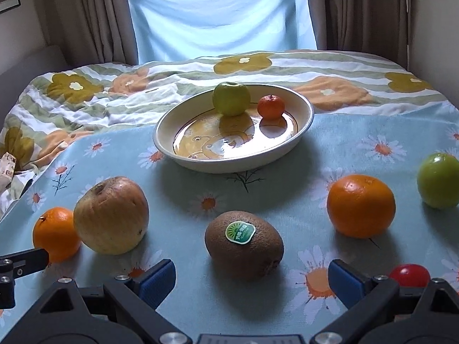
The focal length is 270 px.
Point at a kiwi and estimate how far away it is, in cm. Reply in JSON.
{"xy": [245, 245], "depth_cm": 17.9}
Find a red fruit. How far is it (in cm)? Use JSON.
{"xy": [410, 273], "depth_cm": 15.6}
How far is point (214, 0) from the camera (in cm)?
122.6
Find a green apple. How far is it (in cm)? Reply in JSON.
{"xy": [231, 97], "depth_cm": 34.0}
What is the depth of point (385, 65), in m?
0.999
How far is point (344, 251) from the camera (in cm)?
20.4
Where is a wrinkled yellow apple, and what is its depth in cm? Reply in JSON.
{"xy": [111, 219], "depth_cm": 19.2}
